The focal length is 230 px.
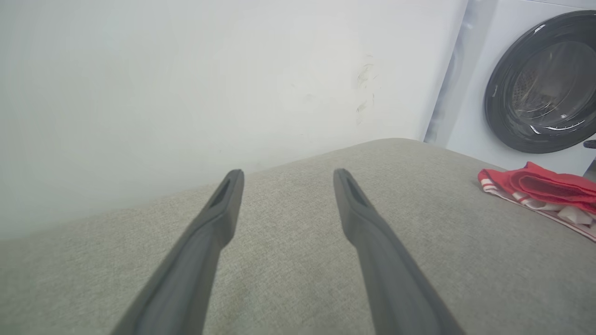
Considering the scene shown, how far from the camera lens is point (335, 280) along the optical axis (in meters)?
0.172

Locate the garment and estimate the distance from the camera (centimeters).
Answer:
(542, 188), 26.3 centimeters

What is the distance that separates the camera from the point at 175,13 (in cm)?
35.6

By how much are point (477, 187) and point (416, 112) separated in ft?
2.188

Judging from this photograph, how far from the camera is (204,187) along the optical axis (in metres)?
0.317

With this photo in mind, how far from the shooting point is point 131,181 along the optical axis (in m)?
0.409

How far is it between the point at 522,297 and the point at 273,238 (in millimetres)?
205

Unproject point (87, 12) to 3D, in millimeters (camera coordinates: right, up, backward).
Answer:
(-284, 201, -296)

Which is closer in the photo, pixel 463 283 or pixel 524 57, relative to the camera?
pixel 463 283

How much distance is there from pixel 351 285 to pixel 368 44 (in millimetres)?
636

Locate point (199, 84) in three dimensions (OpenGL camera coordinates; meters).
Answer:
(-0.175, 0.136, -0.417)

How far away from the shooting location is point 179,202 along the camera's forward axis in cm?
26.7

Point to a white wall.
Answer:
(186, 83)

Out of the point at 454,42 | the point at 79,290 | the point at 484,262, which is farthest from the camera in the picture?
the point at 454,42

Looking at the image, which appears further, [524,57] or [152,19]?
[524,57]

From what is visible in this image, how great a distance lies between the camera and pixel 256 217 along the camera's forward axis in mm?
236

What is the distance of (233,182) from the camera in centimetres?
9.5

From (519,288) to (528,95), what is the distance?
3.105 ft

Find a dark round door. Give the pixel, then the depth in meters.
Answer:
[540,88], 0.750 meters

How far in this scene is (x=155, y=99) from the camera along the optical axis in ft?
1.259
